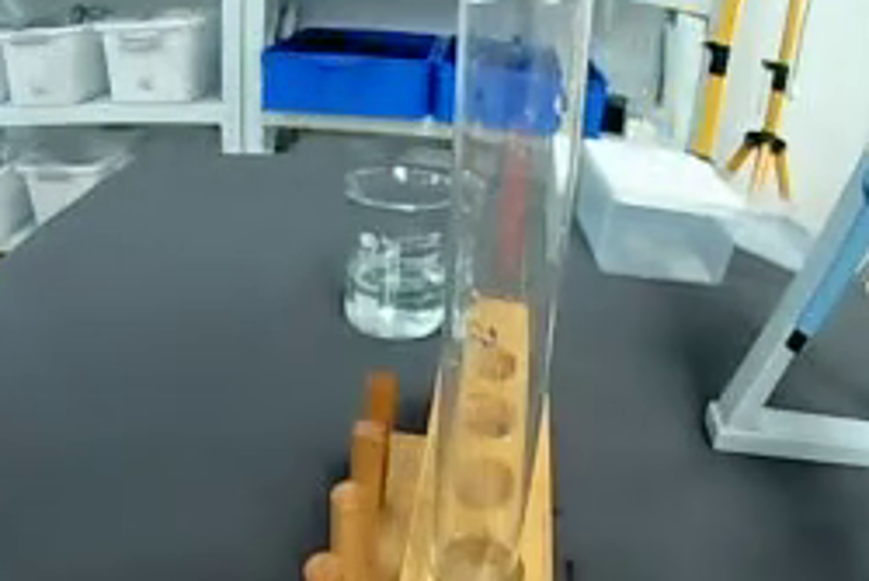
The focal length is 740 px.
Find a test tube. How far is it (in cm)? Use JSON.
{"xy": [526, 29], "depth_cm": 9.5}
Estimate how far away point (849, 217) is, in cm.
25.6
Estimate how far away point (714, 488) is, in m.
0.32
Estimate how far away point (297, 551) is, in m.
0.28
